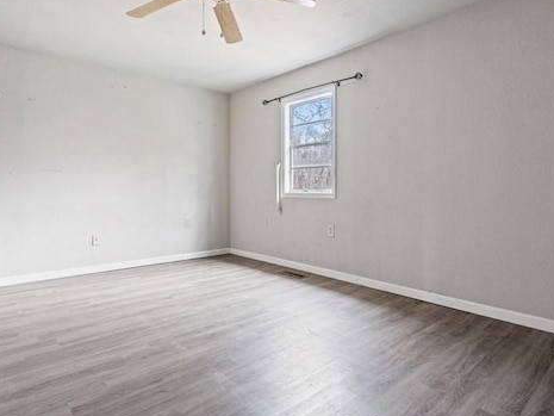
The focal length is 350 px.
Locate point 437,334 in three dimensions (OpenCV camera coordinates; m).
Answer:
(1.10, 0.86, 2.31)

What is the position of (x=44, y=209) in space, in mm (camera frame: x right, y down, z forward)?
(-2539, -1, 4141)

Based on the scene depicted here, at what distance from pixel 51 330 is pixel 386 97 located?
3316 millimetres

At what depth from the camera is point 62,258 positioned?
13.9 feet

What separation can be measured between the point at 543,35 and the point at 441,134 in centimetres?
97

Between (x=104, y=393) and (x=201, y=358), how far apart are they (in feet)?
1.67

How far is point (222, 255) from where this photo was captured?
214 inches

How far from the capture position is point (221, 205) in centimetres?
549

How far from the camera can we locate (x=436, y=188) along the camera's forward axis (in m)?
2.89

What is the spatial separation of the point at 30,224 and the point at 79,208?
475 mm

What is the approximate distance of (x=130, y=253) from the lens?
4.70 m

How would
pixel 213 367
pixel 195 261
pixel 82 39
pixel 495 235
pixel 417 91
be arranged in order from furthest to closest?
pixel 195 261
pixel 82 39
pixel 417 91
pixel 495 235
pixel 213 367

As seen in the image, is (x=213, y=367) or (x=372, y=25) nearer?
(x=213, y=367)

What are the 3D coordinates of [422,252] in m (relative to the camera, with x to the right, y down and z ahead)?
(1.31, 0.39, 3.02)

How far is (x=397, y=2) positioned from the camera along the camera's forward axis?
102 inches

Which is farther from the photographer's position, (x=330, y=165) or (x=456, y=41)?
(x=330, y=165)

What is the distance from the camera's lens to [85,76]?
428 cm

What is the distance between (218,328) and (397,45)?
9.54ft

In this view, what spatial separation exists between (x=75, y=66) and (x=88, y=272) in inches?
94.9

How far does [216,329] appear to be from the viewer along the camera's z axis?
2559 millimetres

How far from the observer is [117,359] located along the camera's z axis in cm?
217

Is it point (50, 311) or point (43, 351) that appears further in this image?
point (50, 311)

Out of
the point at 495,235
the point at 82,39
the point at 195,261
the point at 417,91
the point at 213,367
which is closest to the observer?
the point at 213,367
